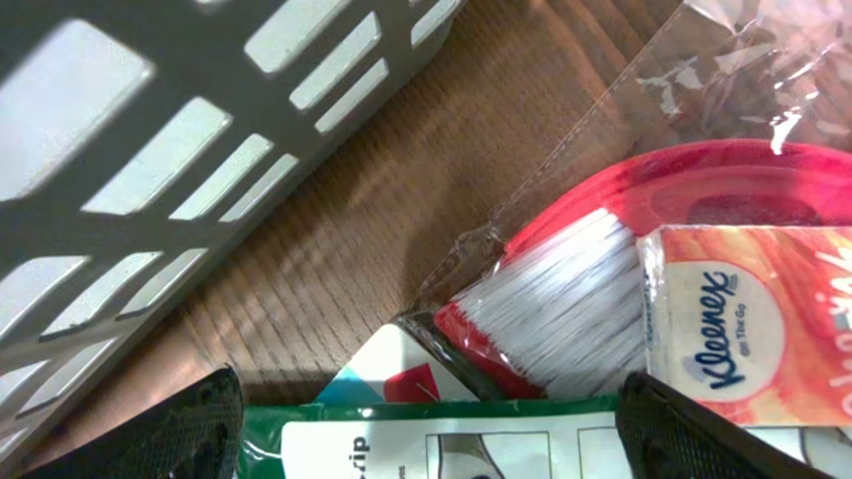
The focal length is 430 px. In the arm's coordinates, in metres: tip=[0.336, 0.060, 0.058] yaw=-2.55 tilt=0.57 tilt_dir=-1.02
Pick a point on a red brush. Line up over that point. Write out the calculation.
Red brush: at (559, 306)
Going straight down, the gripper lands at: (423, 351)
Error right in the image ≈ 0.049 m
Error up in the image ≈ 0.017 m
Image right, in the arm's axes = (cos(yaw), sin(yaw)) = (cos(-2.55), sin(-2.55)) = (-0.830, -0.558)
Image up, in the arm's axes = (-sin(yaw), cos(yaw)) = (0.558, -0.830)
Move = error right × image right + error up × image up = 0.049 × (-0.830, -0.558) + 0.017 × (0.558, -0.830) = (-0.031, -0.041) m
Target = tip + move = (0.336, 0.060) + (-0.031, -0.041) = (0.305, 0.019) m
Distance to move = √((-0.031)² + (-0.041)²) = 0.051 m
Lined up to begin with (within 0.02 m)? 0.051 ≥ 0.02, so no
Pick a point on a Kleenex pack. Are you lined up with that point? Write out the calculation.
Kleenex pack: at (746, 319)
Going straight down, the gripper lands at: (423, 351)
Error right in the image ≈ 0.086 m
Error up in the image ≈ 0.015 m
Image right, in the arm's axes = (cos(yaw), sin(yaw)) = (cos(-2.55), sin(-2.55)) = (-0.830, -0.558)
Image up, in the arm's axes = (-sin(yaw), cos(yaw)) = (0.558, -0.830)
Move = error right × image right + error up × image up = 0.086 × (-0.830, -0.558) + 0.015 × (0.558, -0.830) = (-0.063, -0.060) m
Target = tip + move = (0.336, 0.060) + (-0.063, -0.060) = (0.273, 0.000) m
Distance to move = √((-0.063)² + (-0.060)²) = 0.087 m
Lined up (within 0.02 m)? 0.087 ≥ 0.02, so no
